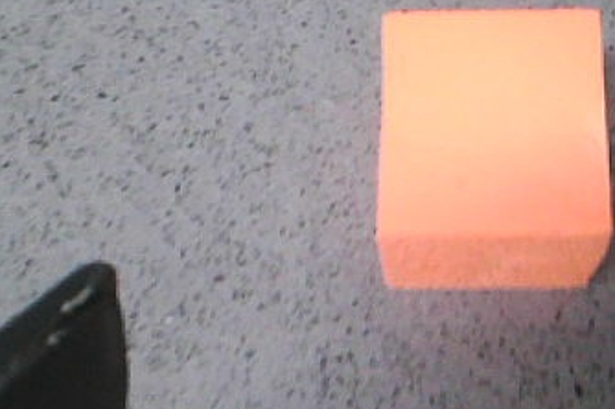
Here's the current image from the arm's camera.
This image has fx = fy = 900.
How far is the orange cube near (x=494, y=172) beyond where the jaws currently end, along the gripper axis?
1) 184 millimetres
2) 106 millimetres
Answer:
2)
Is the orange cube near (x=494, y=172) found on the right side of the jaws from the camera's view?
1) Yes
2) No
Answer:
1)
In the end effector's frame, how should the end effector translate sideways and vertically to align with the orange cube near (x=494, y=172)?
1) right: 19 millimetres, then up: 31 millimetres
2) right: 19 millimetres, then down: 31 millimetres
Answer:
2)
